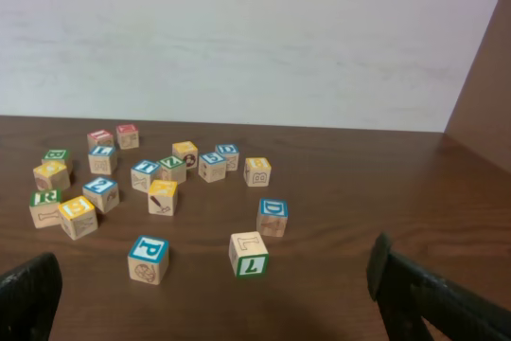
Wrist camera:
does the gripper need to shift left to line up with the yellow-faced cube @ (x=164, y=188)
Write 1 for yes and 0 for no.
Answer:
1
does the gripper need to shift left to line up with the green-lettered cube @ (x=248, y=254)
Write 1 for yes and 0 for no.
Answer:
0
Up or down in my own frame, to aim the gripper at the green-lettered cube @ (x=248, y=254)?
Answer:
down
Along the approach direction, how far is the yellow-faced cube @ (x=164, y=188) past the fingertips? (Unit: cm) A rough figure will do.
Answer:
about 25cm
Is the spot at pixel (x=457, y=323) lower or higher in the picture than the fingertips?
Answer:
lower
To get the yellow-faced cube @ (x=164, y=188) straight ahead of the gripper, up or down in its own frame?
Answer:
down
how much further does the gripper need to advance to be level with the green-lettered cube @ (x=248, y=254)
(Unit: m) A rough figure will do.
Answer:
about 0.15m
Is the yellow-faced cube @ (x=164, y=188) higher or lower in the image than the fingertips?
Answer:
higher
